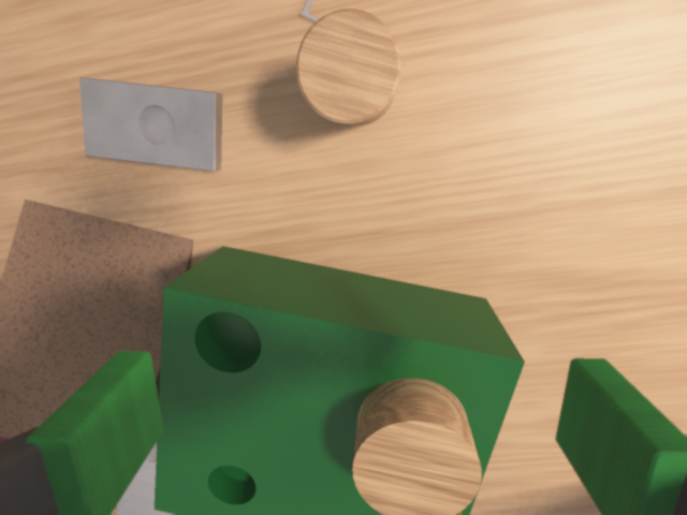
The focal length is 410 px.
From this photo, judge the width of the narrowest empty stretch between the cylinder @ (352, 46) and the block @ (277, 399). 0.09 m
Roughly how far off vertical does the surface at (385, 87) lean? 89 degrees
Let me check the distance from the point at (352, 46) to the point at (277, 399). 0.16 m
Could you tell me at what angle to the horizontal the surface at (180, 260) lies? 21 degrees
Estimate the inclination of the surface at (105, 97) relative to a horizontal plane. 0 degrees
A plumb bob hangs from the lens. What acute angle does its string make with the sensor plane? 72 degrees
